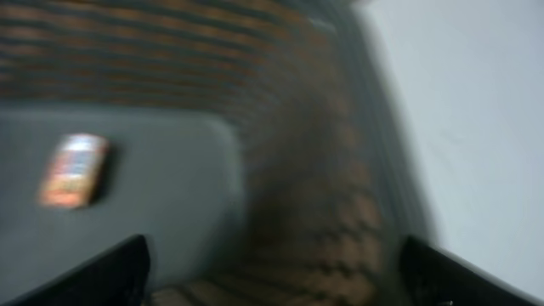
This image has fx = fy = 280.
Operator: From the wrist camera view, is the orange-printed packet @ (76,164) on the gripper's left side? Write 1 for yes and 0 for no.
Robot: 1
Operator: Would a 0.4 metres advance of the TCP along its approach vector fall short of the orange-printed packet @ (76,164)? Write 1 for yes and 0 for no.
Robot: 0
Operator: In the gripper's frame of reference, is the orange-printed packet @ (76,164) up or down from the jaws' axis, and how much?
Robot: down by 0.080 metres
